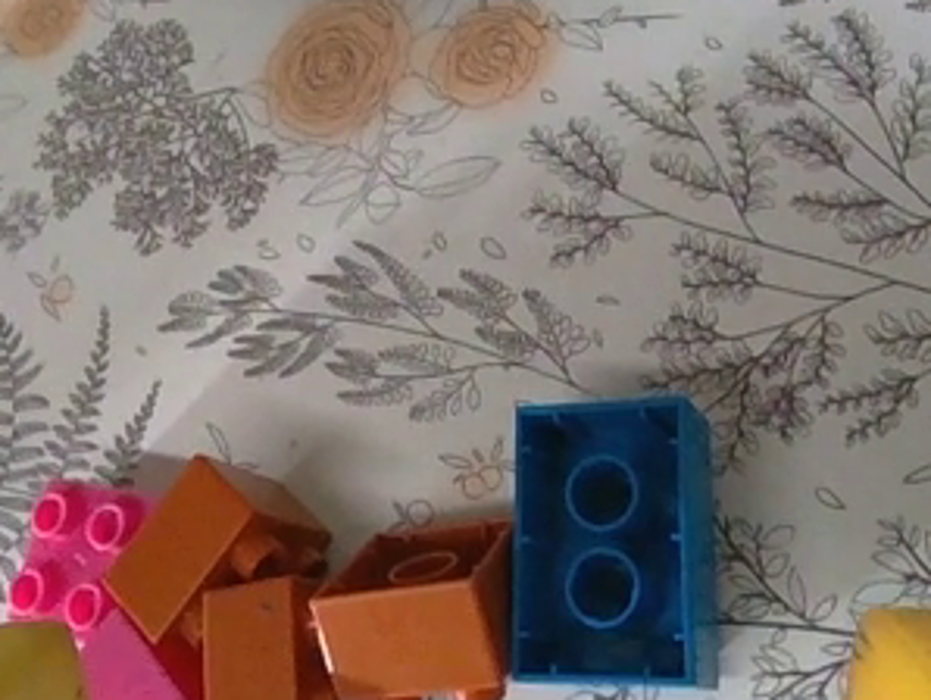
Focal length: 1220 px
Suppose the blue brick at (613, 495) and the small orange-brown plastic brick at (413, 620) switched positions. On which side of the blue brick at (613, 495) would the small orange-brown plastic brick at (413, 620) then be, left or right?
right

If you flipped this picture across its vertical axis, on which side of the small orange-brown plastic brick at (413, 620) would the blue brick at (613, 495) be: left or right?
left

